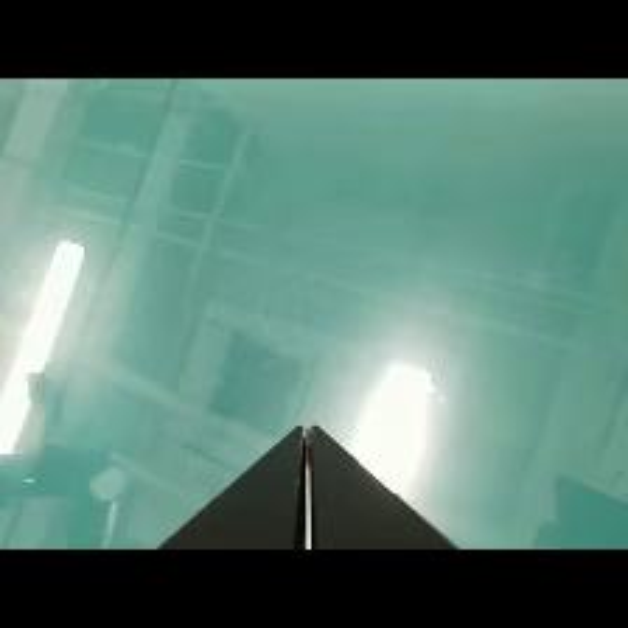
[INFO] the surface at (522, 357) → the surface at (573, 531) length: 10 centimeters
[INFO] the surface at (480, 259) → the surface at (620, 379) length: 10 centimeters
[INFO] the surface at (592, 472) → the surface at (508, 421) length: 5 centimeters
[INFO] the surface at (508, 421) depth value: 36 centimeters
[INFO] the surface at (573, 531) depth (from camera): 34 centimeters
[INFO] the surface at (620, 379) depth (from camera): 34 centimeters
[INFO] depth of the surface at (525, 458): 36 centimeters
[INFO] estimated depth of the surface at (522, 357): 37 centimeters
